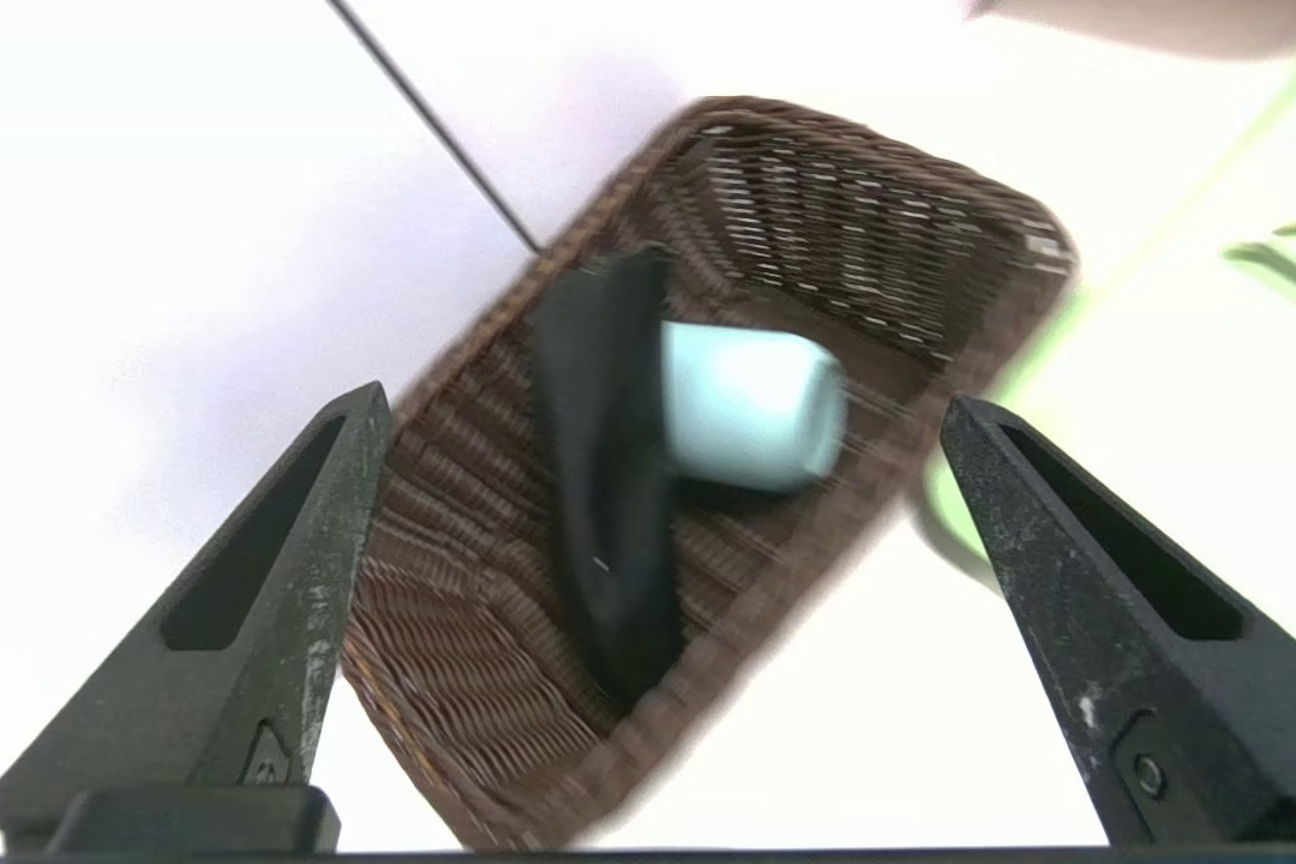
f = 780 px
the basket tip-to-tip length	29.5 cm
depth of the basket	34.4 cm
